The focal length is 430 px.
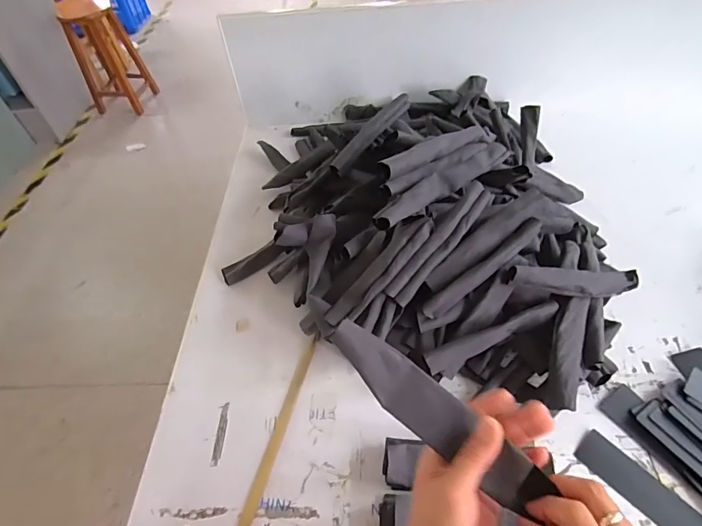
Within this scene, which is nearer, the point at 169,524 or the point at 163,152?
the point at 169,524

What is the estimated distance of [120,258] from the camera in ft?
6.330

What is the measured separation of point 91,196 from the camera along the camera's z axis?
218.9 cm

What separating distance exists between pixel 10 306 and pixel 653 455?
6.963 feet

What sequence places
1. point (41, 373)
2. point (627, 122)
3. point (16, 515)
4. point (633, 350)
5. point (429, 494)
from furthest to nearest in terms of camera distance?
point (41, 373) → point (16, 515) → point (627, 122) → point (633, 350) → point (429, 494)

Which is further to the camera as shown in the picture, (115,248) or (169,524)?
(115,248)

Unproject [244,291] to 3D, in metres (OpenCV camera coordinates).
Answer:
(-0.177, 0.047, 0.714)

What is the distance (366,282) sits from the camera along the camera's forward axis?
556 mm

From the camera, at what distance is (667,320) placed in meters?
0.637

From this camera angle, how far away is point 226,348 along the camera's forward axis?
25.54 inches

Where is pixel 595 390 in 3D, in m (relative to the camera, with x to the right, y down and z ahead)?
(0.328, 0.170, 0.571)

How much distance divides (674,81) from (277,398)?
1.169 m

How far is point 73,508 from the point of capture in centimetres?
126.2

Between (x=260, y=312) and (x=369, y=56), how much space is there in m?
0.626

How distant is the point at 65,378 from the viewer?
4.881ft

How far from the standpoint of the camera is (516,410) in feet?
1.102

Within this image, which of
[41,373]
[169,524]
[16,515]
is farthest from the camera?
[41,373]

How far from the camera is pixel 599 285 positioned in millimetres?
554

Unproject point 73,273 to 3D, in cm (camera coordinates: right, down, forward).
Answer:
(-121.4, 4.8, 186.9)

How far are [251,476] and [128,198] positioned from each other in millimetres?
2048

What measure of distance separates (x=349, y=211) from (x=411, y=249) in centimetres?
19.5

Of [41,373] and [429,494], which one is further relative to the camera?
[41,373]

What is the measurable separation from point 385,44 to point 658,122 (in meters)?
0.684
